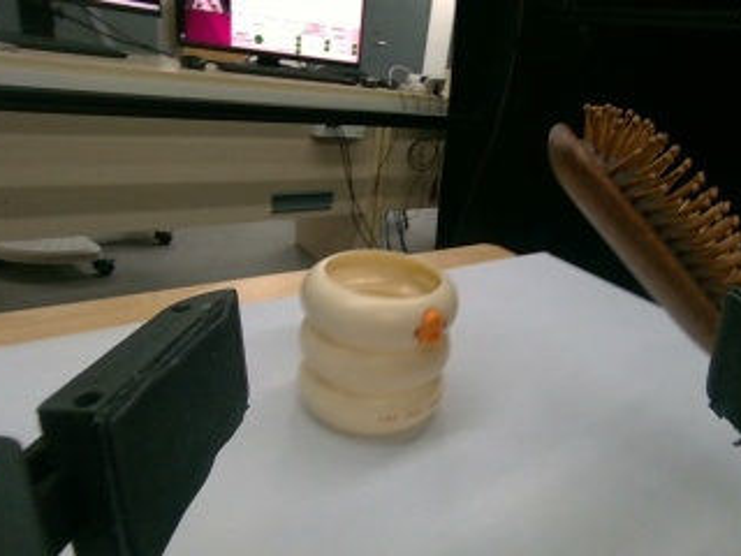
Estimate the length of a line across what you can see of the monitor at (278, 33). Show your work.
Real span ~ 61.9 cm
Opposite edges: (177, 33), (362, 33)
Span in pixels = 362 - 177 = 185 px
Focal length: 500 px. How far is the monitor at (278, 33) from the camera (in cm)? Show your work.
Distance from the camera = focal length * real span / span in pixels = 500 * 61.9 / 185 = 167.3 cm
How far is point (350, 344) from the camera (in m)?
0.301
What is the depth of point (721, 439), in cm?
37.9
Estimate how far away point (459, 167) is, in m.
1.564
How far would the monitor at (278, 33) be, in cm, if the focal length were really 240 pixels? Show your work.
Distance from the camera = focal length * real span / span in pixels = 240 * 61.9 / 185 = 80.3 cm
